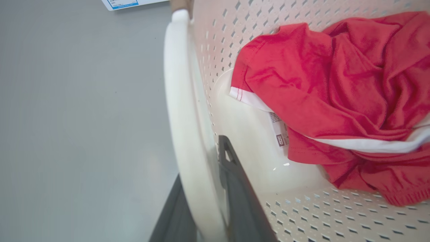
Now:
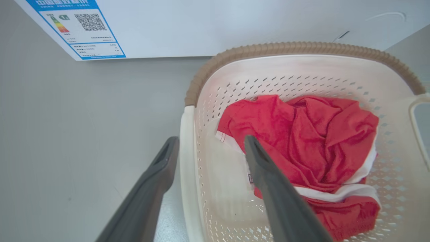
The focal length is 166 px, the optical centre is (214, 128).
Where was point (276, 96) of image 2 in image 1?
[304, 26]
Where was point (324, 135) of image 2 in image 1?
[381, 65]
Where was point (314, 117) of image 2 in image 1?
[362, 43]
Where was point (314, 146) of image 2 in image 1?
[368, 83]
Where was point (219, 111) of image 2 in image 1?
[230, 60]
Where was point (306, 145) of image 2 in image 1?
[355, 83]
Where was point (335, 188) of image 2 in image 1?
[405, 134]
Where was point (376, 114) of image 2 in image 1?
out of view
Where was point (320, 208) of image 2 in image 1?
[386, 163]
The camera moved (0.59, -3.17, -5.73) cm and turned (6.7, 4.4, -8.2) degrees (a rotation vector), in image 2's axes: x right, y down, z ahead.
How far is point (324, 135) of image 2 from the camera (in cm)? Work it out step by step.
Match in image 1: (381, 65)
Lens distortion: too large to triangulate
Depth by eye: about 24.2 cm
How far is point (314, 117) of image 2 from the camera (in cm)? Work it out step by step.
Match in image 1: (362, 43)
Lens distortion: too large to triangulate
Depth by eye: about 25.2 cm
